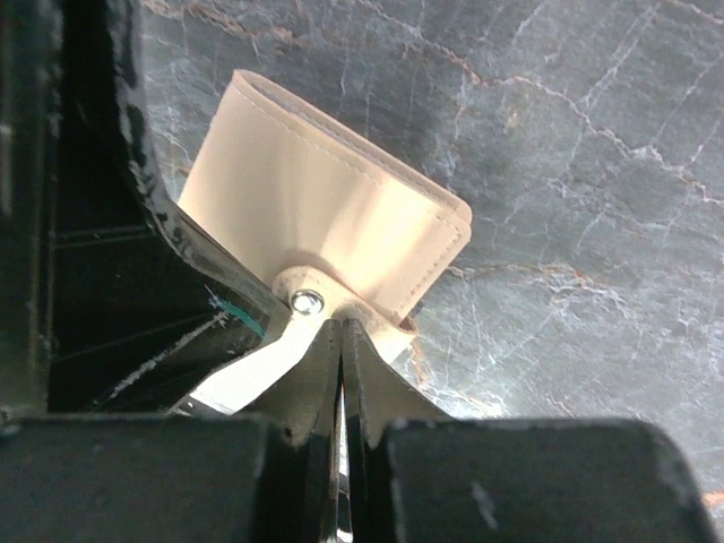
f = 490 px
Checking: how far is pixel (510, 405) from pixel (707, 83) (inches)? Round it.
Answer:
about 4 inches
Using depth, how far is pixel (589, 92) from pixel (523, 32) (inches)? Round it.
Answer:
about 1 inch
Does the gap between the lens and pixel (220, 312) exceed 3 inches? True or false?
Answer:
true
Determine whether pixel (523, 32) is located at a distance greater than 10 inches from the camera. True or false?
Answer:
false
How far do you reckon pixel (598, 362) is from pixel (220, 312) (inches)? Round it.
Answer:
about 5 inches
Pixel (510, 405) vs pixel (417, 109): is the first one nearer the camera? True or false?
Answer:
false
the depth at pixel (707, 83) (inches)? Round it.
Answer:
about 5 inches
